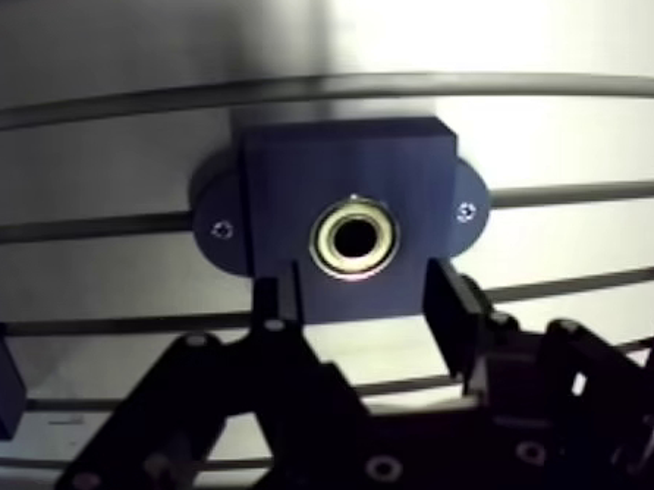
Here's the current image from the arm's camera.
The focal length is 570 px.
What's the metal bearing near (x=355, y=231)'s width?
33 mm.

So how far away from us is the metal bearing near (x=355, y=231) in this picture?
201 mm.

